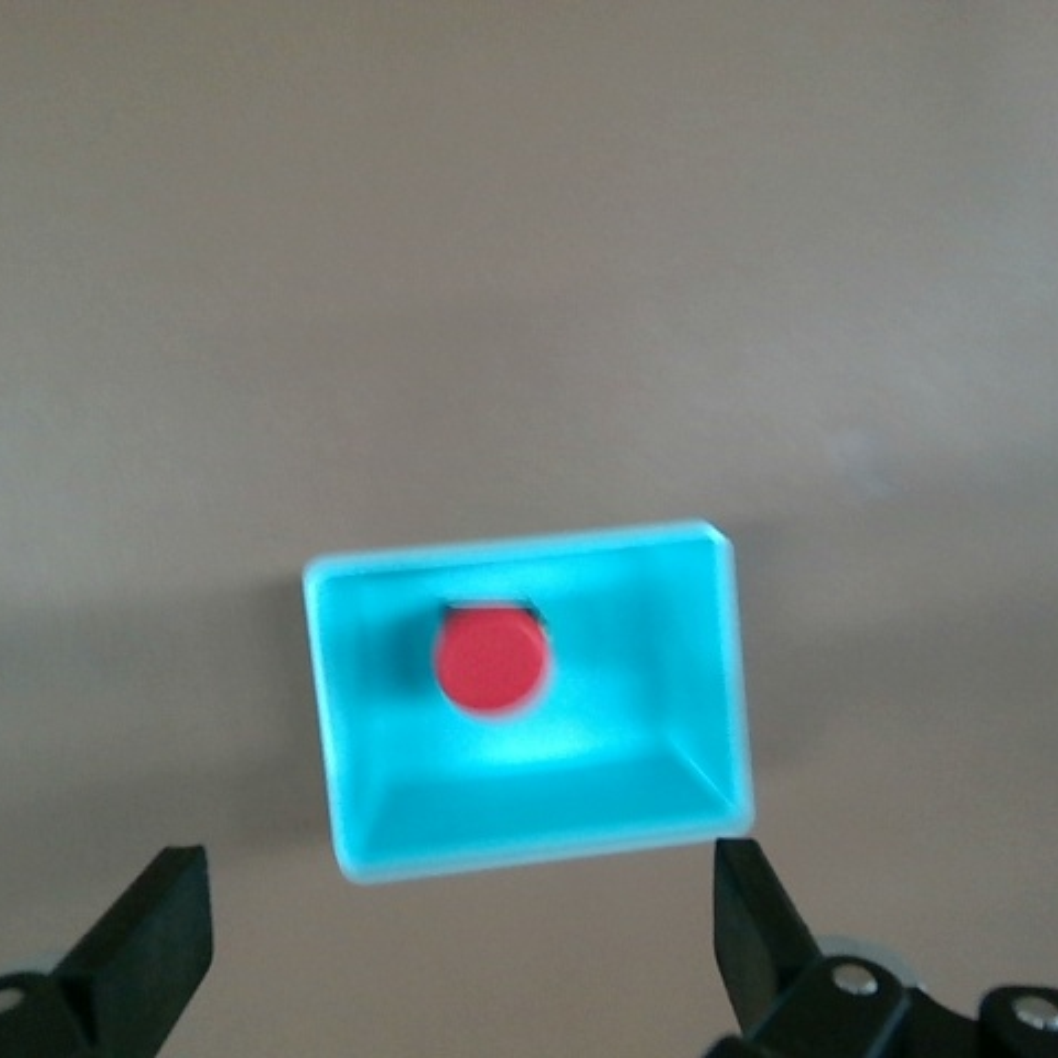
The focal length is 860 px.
How wide should I open the fingers to get around the red button at (488, 664), in centimetres? Round it. Just the number. -> 4
Let me know the depth of the cyan box at (338, 726). Give it in centimetres. Round it. Just the number. -> 30
In three-dimensional space, how far apart are the red button at (488, 664) and the cyan box at (338, 726), in centimetres? Round it. Just the number. -> 6
